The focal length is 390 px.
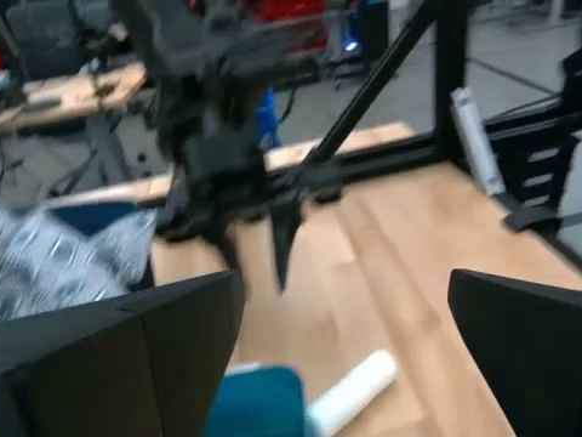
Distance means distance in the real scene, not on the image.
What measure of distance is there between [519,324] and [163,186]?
25.84 inches

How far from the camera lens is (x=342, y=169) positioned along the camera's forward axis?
590 millimetres

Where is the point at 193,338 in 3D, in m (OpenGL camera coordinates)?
(-0.020, -0.025, -0.082)

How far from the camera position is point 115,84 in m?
1.773

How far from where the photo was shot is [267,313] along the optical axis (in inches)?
15.81

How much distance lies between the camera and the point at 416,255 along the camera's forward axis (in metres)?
0.428

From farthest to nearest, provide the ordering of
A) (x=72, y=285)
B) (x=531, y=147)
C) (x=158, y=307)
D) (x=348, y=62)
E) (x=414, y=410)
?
1. (x=348, y=62)
2. (x=531, y=147)
3. (x=414, y=410)
4. (x=72, y=285)
5. (x=158, y=307)

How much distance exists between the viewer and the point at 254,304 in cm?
41.6

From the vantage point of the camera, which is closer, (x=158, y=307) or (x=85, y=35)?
(x=158, y=307)

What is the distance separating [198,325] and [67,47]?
9.202ft

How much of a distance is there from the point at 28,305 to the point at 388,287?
303mm

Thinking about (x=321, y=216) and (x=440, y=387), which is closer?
(x=440, y=387)

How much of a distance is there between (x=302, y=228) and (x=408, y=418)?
27.5 cm

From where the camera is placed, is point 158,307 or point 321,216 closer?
point 158,307

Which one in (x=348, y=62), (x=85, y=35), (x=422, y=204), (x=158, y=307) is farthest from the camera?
(x=348, y=62)

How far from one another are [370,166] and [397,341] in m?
0.306

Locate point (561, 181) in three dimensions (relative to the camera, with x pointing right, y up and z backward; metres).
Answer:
(0.454, 0.062, -0.627)

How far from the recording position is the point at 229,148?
0.309m

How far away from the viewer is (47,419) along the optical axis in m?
0.046

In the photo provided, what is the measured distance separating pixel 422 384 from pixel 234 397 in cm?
14.7

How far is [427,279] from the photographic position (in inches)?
15.58

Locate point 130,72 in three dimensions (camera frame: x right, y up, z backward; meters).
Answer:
(-0.780, 0.712, -1.958)

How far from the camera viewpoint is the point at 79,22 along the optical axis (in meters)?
2.008
